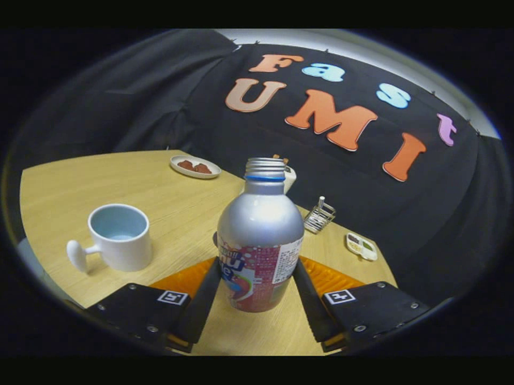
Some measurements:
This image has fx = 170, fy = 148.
- Please compute the straight-line distance between the bottle at (259, 240) and the small tray at (362, 246).
A) 30cm
B) 63cm
- B)
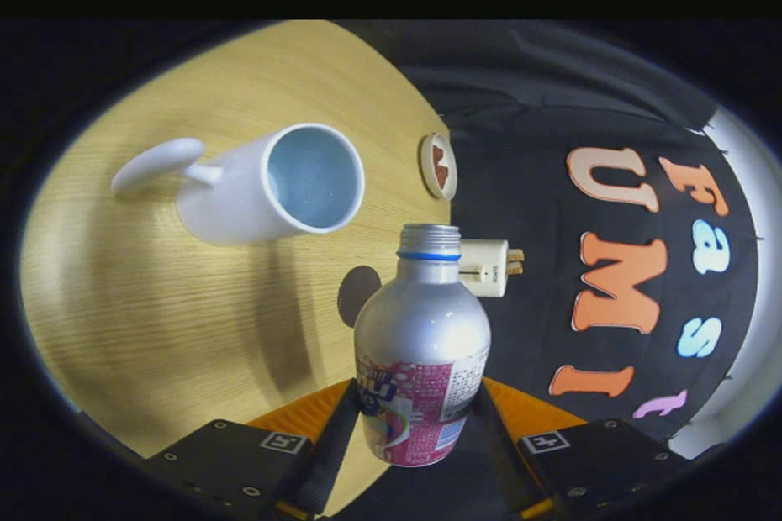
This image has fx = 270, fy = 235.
- Please compute the straight-line distance between the silver bottle at (421, 344) and the white cup at (259, 189).
A) 11cm
B) 5cm
- A)
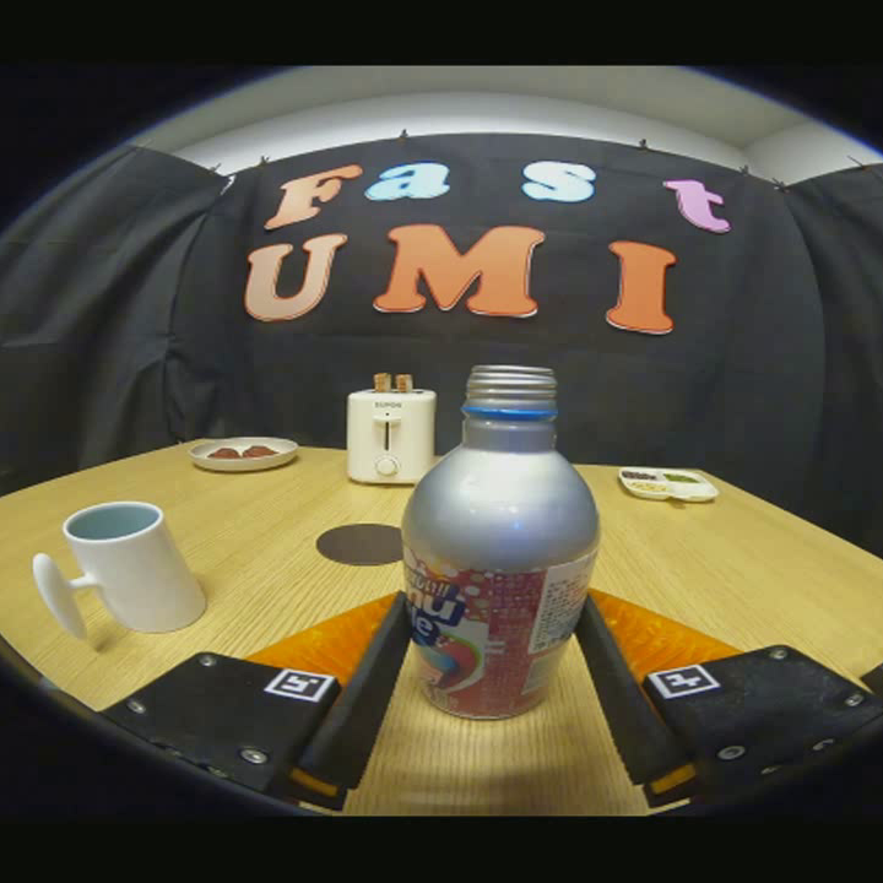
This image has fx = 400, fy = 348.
- Please compute the straight-line distance between the counter at (764, 577) and the bottle at (500, 552).
A) 25cm
B) 36cm
- B)
